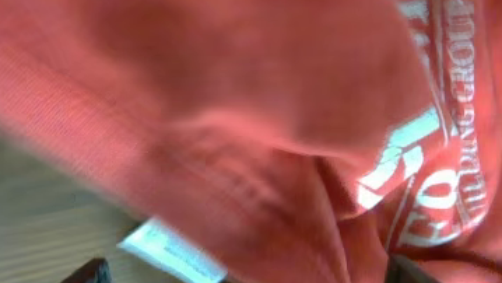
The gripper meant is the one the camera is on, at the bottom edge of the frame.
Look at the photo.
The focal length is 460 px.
**How much more must the gripper move forward for its fingers to be level with the white label located at (155,244)?**
3.3 cm from the fingertips.

**How much more must the gripper move forward for its fingers to be level with the red cloth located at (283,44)?**
5.6 cm from the fingertips.

**Is the robot's tool lined up with the red cloth, allowing 2 cm of error?**
No.

